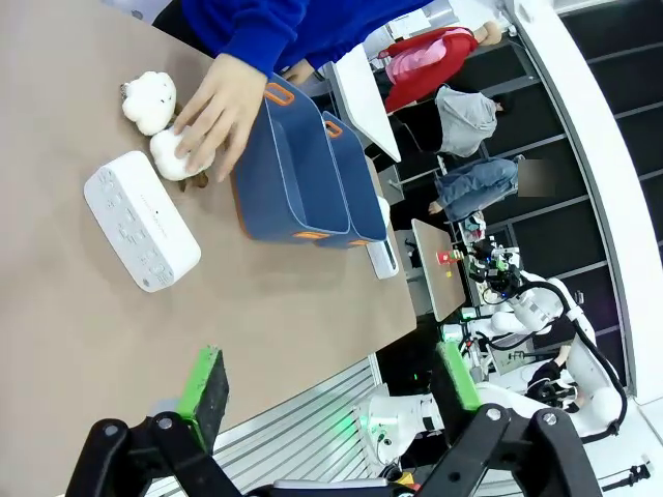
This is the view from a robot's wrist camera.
What's the distance to the point at x=638, y=406 from the camera position? -> The point at x=638, y=406 is at a depth of 310 cm.
The point at x=379, y=334 or the point at x=239, y=484, which one's closer? -> In the comparison between the point at x=239, y=484 and the point at x=379, y=334, the closer to the camera is the point at x=239, y=484.
Quick one: depth of the point at x=496, y=286? -> In this image, the depth of the point at x=496, y=286 is roughly 105 cm.
Which is further off, the point at x=11, y=204 or the point at x=616, y=261? -> Comparing how far the point at x=11, y=204 and the point at x=616, y=261 are from the camera, the farther is the point at x=616, y=261.
How long would a straight line from the point at x=11, y=204 to the point at x=379, y=334 be? -> The straight-line distance between the point at x=11, y=204 and the point at x=379, y=334 is 80 cm.
What is the depth value of the point at x=634, y=108? -> The depth of the point at x=634, y=108 is 297 cm.
Estimate, in the real 3D scene, the distance from the point at x=616, y=261 to the point at x=638, y=406. -> Between the point at x=616, y=261 and the point at x=638, y=406, the distance is 180 cm.
